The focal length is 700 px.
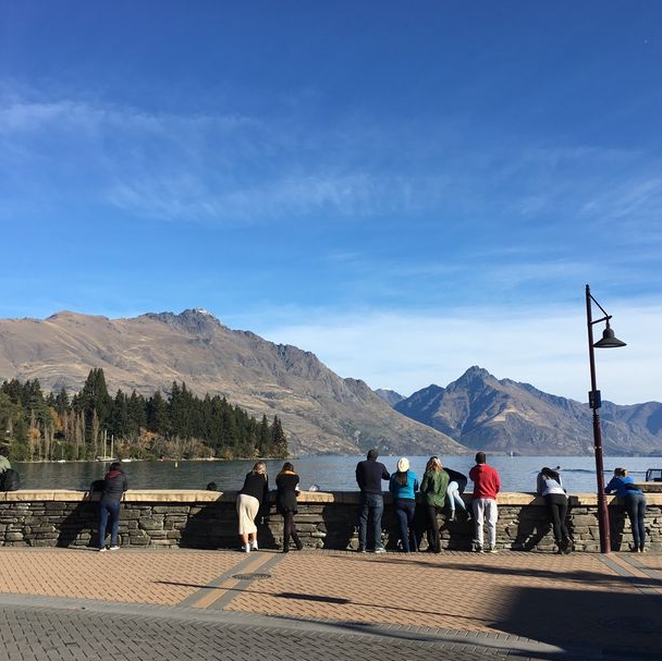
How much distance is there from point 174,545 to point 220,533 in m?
1.02

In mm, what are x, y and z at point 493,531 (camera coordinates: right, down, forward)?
(3385, 4199, 14634)

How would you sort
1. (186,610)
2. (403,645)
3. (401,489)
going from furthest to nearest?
1. (401,489)
2. (186,610)
3. (403,645)

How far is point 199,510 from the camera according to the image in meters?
15.3

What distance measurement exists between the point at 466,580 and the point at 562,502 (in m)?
4.11

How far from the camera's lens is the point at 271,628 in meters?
8.71

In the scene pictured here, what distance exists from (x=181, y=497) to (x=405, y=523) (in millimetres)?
4882

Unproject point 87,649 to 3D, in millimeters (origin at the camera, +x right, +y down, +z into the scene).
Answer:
(-2645, 3473, 7632)

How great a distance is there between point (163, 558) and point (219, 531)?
166cm

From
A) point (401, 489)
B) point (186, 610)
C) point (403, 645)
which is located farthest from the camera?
point (401, 489)

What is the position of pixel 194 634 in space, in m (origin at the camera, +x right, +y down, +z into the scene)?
(-1.64, 3.64, 8.41)

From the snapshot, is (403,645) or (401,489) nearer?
(403,645)

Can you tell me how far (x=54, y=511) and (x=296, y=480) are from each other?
5467 millimetres

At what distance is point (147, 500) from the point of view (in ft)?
50.4

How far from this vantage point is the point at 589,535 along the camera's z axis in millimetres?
15015

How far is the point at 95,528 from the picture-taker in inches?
602

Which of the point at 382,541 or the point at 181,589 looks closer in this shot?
the point at 181,589

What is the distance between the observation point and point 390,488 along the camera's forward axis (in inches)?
596

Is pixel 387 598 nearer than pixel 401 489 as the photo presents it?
Yes

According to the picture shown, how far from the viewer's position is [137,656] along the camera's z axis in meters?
7.45

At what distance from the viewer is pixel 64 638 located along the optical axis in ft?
26.4

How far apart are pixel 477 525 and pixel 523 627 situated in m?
5.94

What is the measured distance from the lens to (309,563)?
13.2 m
